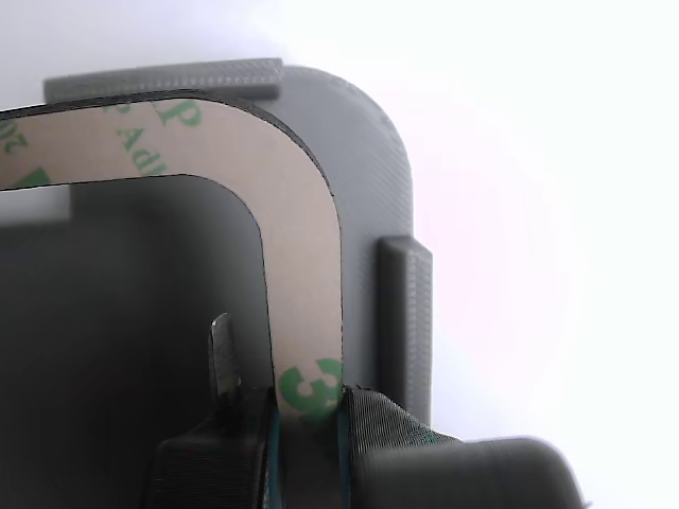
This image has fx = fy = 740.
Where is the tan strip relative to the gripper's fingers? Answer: The tan strip is between the gripper's fingers.
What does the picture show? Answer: A gripper is around a curved, paper-backed adhesive strip over a grey fixture with raised edges, on a bright white background.
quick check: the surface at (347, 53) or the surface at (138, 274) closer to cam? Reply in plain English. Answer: Going with the surface at (138, 274).
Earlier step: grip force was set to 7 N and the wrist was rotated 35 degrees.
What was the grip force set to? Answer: 7 N
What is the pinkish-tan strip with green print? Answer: Adhesive strip with backing paper
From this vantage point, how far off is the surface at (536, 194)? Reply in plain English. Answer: Estimated at 245 mm.
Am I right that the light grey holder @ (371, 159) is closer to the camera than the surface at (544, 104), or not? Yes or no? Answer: Yes
